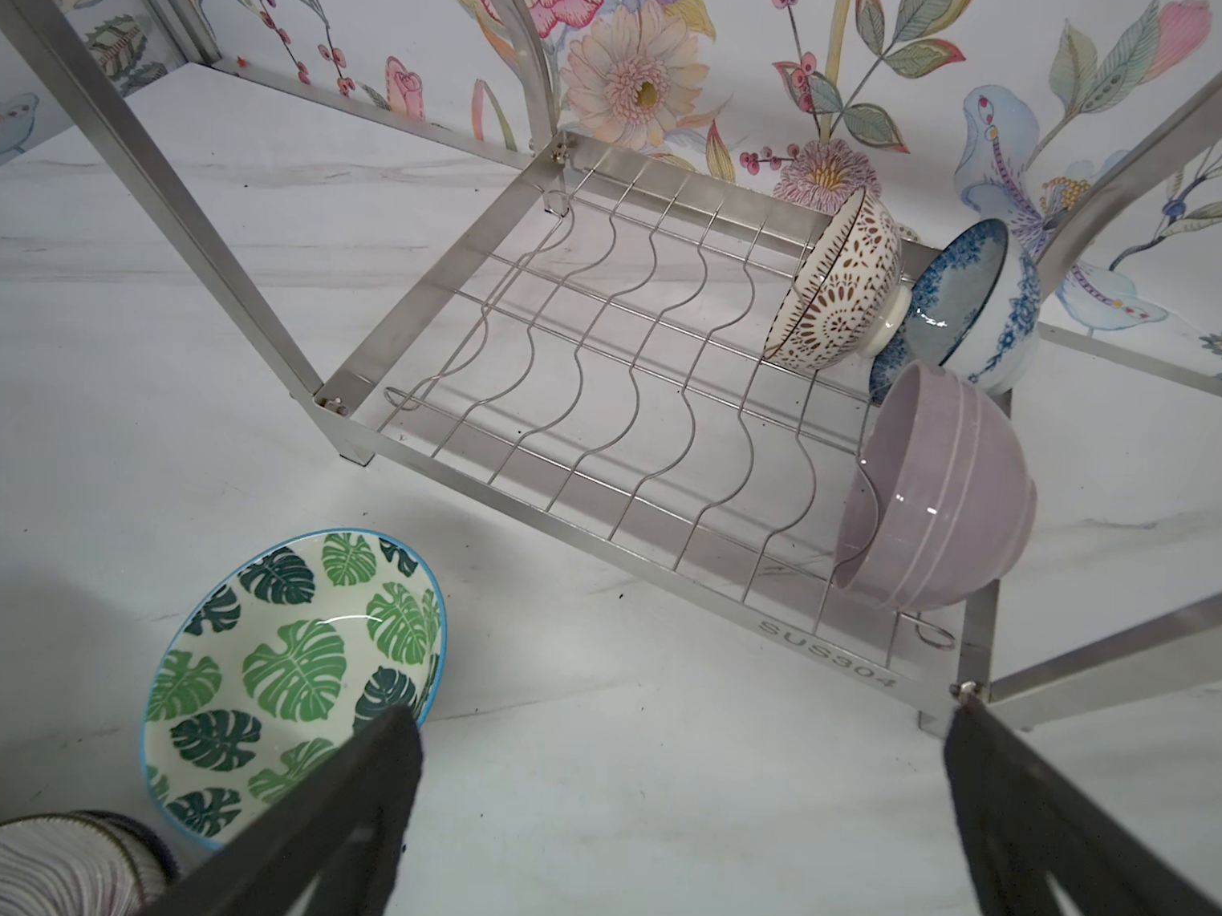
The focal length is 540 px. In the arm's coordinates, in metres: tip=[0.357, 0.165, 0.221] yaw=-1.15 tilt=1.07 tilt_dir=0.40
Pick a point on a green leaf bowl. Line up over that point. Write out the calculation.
Green leaf bowl: pixel (310, 643)
Going straight down, the gripper lands at: (651, 791)
Offset right in the picture: about -0.180 m
Offset up in the picture: about 0.061 m
Picture right, in the arm's axes = (cos(yaw), sin(yaw)) = (cos(-1.15), sin(-1.15)) = (0.408, -0.913)
Picture up, in the arm's axes = (-sin(yaw), cos(yaw)) = (0.913, 0.408)
Move = offset right * picture right + offset up * picture up = -0.180 * (0.408, -0.913) + 0.061 * (0.913, 0.408) = (-0.018, 0.189) m
Goal = tip + move = (0.357, 0.165) + (-0.018, 0.189) = (0.339, 0.354) m
Length of the move = sqrt((-0.018)^2 + 0.189^2) = 0.190 m
Lined up to begin with (within 0.02 m)? 0.190 >= 0.02, so no
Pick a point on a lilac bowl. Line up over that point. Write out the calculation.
Lilac bowl: pixel (942, 496)
Going straight down, the gripper lands at: (651, 791)
Offset right in the picture: about 0.110 m
Offset up in the picture: about 0.087 m
Picture right, in the arm's axes = (cos(yaw), sin(yaw)) = (cos(-1.15), sin(-1.15)) = (0.408, -0.913)
Picture up, in the arm's axes = (-sin(yaw), cos(yaw)) = (0.913, 0.408)
Move = offset right * picture right + offset up * picture up = 0.110 * (0.408, -0.913) + 0.087 * (0.913, 0.408) = (0.124, -0.065) m
Goal = tip + move = (0.357, 0.165) + (0.124, -0.065) = (0.481, 0.100) m
Length of the move = sqrt(0.124^2 + (-0.065)^2) = 0.140 m
Lined up to begin with (within 0.02 m)? 0.140 >= 0.02, so no
